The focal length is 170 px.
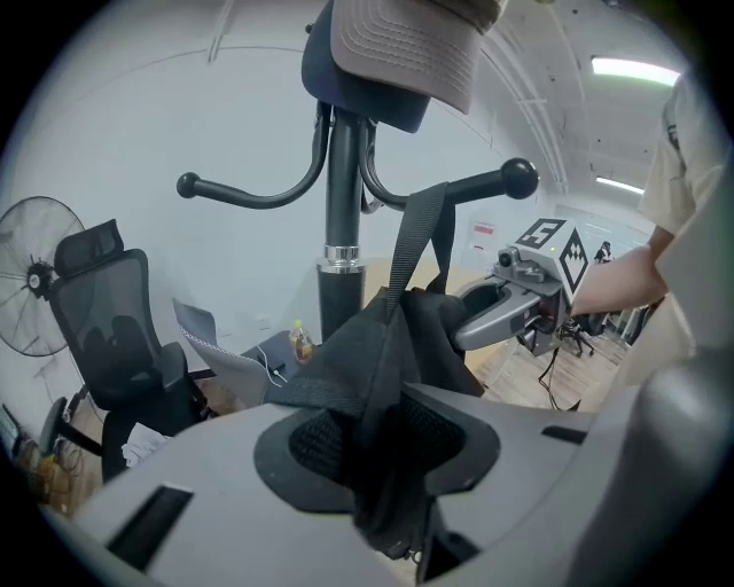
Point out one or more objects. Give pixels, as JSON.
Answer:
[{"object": "ball", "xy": [520, 177]}, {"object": "black office chair", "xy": [103, 334]}]

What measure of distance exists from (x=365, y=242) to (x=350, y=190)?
114.2cm

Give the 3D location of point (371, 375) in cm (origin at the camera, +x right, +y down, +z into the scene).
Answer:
(0.1, 4.5, 9.1)

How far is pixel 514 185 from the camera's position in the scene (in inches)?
2.45

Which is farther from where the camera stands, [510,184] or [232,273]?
[232,273]

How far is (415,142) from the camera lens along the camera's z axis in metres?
1.043

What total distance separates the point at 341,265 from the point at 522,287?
0.200m

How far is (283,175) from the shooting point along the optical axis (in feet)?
2.613

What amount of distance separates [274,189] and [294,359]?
0.908 metres

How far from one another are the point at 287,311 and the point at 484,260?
74.67 inches

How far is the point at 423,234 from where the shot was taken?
109 millimetres

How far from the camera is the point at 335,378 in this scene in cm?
8.7

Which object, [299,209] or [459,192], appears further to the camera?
[299,209]

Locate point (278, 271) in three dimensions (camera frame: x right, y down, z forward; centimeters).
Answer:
(-56.8, -14.8, 99.8)

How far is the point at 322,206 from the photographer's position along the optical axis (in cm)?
97.0

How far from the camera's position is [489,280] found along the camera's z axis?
0.688 feet

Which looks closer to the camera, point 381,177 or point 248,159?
point 248,159

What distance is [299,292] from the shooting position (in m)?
1.121
